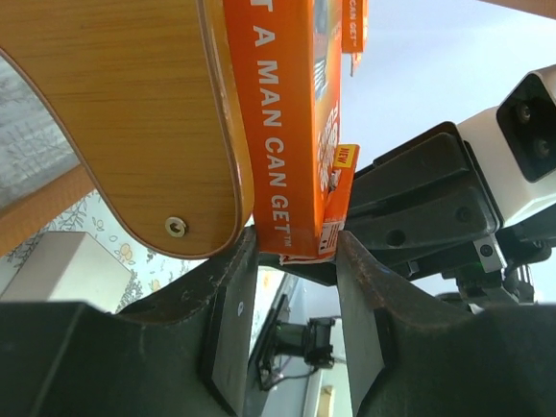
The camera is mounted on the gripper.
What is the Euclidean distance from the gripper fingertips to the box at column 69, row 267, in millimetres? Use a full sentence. Measured from the fingertips, the box at column 69, row 267 is 150 mm away.
